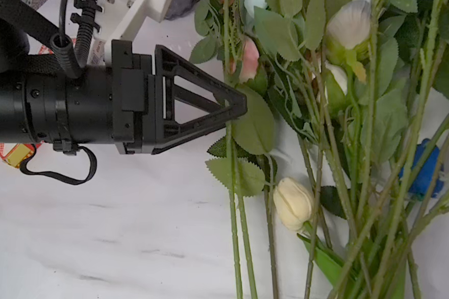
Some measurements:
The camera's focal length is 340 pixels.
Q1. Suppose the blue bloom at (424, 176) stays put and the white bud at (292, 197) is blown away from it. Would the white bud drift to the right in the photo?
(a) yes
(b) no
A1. b

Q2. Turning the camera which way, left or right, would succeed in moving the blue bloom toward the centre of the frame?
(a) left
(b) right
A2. b

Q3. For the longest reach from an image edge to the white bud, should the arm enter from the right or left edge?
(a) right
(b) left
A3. b

